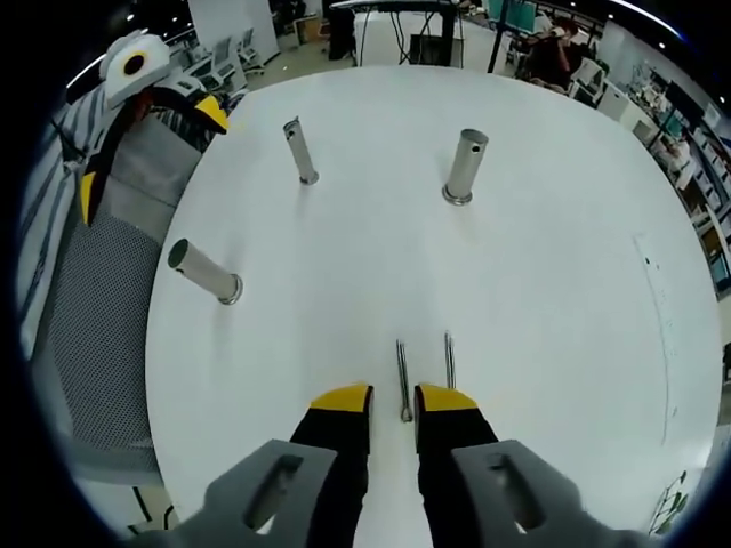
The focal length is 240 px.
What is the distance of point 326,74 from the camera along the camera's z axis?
13.08 inches

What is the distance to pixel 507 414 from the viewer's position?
124 mm

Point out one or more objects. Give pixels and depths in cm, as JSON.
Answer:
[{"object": "outer cotter pin", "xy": [450, 359], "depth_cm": 14.1}, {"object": "white desk", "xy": [549, 250], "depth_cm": 17.0}, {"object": "inner cotter pin", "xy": [401, 378], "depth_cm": 13.7}]

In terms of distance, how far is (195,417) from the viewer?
12.2 cm

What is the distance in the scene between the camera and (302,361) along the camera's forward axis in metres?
0.14

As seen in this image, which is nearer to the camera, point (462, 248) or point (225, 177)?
point (462, 248)

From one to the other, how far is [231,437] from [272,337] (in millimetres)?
85

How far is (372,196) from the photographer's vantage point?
0.631ft

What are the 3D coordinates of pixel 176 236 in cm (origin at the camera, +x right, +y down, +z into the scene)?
(-22.0, -4.6, 18.9)

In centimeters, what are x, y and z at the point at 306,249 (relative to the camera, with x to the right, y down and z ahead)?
(-5.5, -2.2, 17.4)

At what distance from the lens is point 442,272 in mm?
164

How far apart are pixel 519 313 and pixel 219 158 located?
1.210ft

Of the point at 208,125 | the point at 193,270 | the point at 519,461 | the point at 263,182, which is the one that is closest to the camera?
the point at 519,461

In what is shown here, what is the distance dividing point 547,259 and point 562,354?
0.256 ft

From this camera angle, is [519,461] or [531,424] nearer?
[519,461]

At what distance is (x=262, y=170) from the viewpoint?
0.706 feet

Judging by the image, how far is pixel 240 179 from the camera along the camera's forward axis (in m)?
0.21

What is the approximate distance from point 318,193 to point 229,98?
0.93 metres
